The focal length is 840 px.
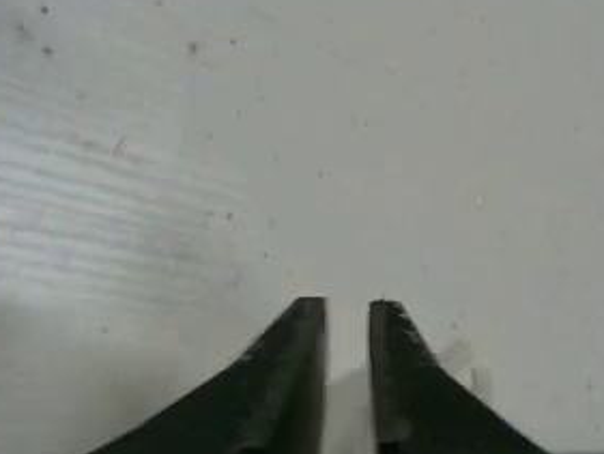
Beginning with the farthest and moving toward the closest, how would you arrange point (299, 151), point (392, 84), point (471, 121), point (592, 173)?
point (592, 173), point (471, 121), point (392, 84), point (299, 151)

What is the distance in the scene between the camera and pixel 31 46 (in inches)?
7.32

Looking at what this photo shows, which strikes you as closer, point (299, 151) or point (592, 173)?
point (299, 151)

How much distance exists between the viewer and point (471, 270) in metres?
0.294

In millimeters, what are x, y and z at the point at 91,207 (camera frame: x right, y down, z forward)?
(-48, -4, 196)

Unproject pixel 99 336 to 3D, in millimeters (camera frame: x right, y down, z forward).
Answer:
(-46, 25, 198)

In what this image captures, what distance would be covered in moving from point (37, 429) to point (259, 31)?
115 mm

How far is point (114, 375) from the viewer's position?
200 mm

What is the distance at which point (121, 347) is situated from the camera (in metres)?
0.202

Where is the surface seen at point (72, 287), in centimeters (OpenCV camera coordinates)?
(-5.1, 1.3, 19.3)

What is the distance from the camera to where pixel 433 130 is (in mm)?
279

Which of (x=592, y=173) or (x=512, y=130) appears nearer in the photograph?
(x=512, y=130)

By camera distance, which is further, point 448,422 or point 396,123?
point 396,123

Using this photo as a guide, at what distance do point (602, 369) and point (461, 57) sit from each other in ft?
0.529

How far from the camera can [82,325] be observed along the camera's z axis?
0.640 ft

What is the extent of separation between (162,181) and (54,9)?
46 millimetres

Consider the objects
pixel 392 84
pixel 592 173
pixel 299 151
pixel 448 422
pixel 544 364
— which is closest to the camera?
pixel 448 422

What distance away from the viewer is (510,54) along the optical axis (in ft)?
1.014

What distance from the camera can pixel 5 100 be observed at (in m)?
0.182

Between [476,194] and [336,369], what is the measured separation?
8.8cm

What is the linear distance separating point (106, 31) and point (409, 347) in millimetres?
120

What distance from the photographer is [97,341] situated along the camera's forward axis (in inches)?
7.78

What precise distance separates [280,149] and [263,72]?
0.022 metres
